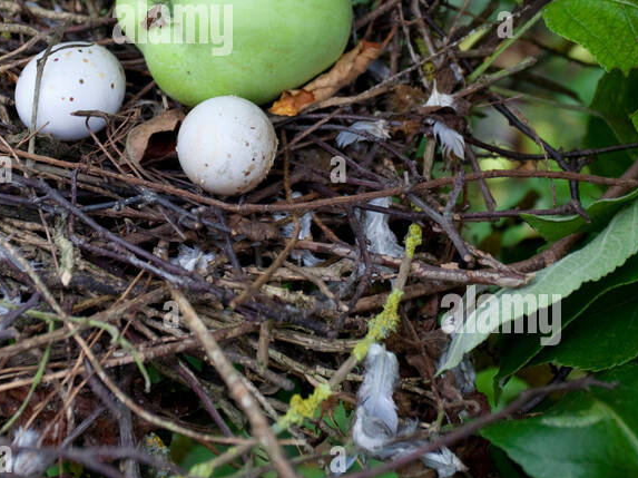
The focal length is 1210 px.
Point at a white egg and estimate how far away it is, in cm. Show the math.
Location: (70, 89)
Opposite edges: (19, 115), (120, 65)
Span in the image = √((120 − 19)² + (115 − 65)²) = 113 px
Real span ≈ 3.5 cm
Distance from the camera = focal length × real span / span in the image = 1210 × 3.5 / 113 = 37.5 cm
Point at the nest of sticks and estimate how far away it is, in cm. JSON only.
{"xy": [52, 237], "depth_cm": 33.3}
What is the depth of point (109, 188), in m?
0.353
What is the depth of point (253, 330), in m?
0.325
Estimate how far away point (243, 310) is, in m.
0.326
